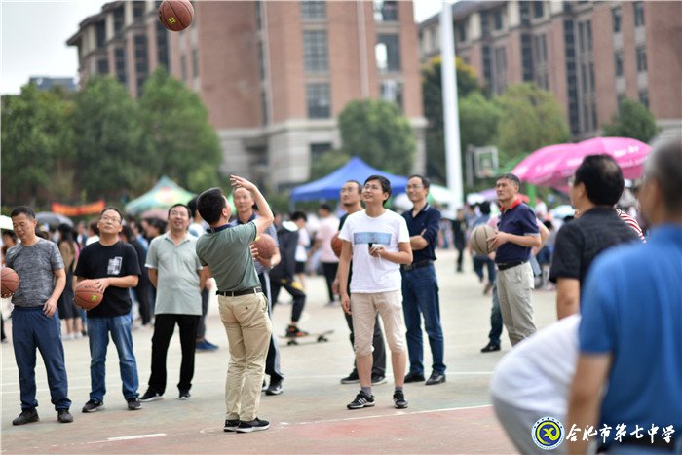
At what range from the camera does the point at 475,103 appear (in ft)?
248

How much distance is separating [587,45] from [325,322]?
62728 mm

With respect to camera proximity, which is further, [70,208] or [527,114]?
[527,114]

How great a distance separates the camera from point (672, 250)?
3.31m

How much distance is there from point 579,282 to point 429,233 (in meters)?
5.57

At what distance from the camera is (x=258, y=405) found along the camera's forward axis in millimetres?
8914

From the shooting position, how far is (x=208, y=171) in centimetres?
6356

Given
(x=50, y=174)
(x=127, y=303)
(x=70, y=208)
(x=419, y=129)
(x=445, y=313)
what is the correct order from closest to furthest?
(x=127, y=303) → (x=445, y=313) → (x=70, y=208) → (x=50, y=174) → (x=419, y=129)

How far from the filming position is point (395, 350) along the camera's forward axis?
359 inches

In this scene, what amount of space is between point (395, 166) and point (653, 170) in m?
63.2

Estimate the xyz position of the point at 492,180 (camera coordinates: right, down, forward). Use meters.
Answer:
(9.95, -3.07, 68.69)

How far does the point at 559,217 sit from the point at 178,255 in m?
15.2

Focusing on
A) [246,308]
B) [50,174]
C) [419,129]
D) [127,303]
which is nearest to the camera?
[246,308]

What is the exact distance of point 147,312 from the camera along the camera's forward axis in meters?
18.4

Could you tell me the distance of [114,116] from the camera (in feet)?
199

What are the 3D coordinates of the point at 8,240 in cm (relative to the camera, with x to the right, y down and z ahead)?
(-597, 23, 1875)

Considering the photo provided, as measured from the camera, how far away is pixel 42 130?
57.9m

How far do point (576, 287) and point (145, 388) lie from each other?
7.26 metres

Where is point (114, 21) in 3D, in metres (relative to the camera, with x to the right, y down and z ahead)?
(-17.12, -15.53, 79.00)

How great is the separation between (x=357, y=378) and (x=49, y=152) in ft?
163

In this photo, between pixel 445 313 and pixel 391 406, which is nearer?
pixel 391 406

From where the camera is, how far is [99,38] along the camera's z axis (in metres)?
75.6

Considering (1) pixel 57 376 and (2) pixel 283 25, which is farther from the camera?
(2) pixel 283 25
